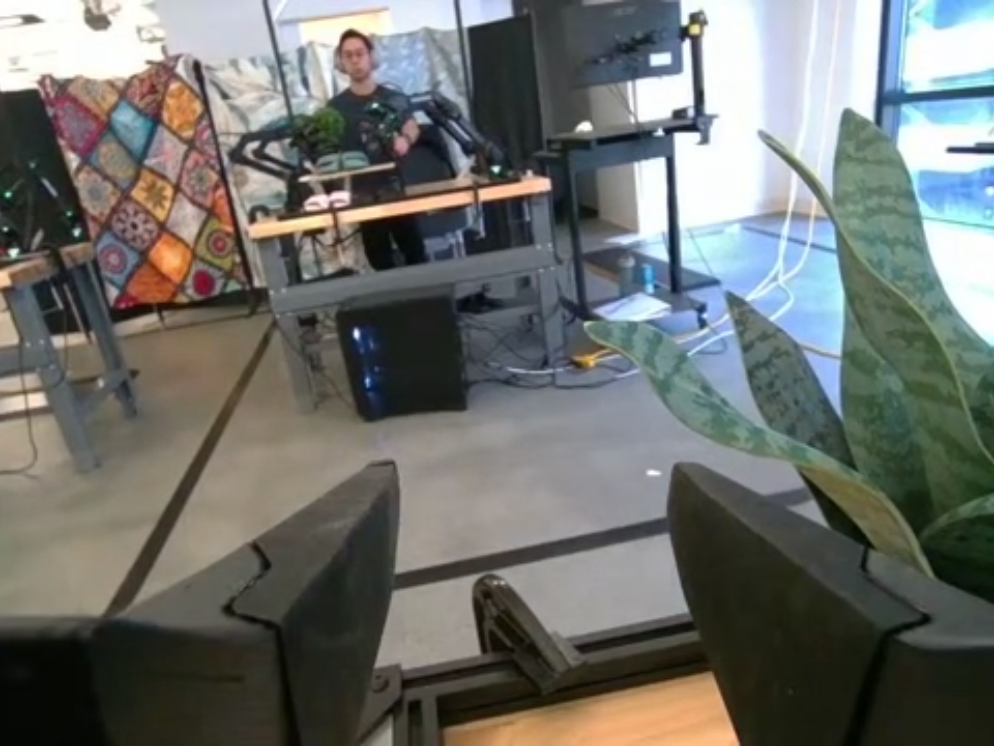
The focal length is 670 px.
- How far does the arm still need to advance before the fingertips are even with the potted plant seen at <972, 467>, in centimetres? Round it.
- Roughly 5 cm
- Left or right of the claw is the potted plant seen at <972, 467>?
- Right
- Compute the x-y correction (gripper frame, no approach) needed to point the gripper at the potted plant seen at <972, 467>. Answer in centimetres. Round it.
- 11 cm right / 2 cm down
